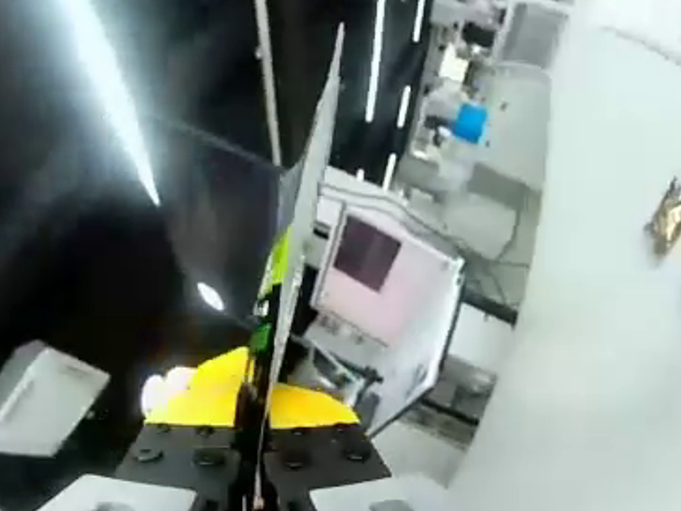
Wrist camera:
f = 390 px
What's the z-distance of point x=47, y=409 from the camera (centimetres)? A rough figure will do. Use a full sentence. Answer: The z-distance from the camera to point x=47, y=409 is 208cm.
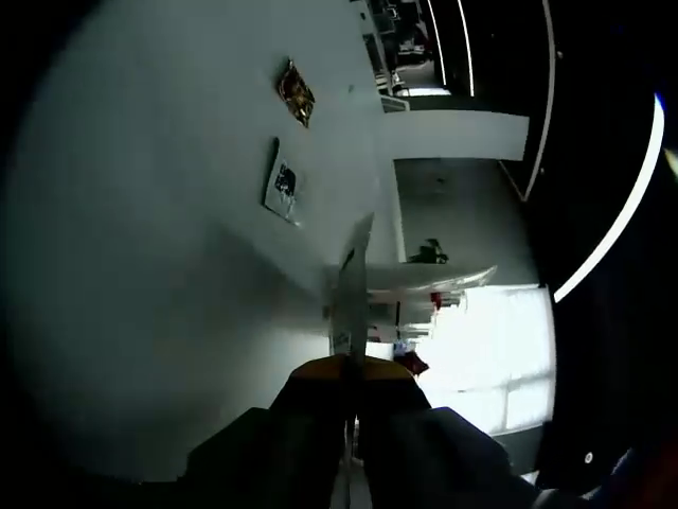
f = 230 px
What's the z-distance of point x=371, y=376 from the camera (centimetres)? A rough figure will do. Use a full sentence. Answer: The z-distance from the camera to point x=371, y=376 is 9cm.
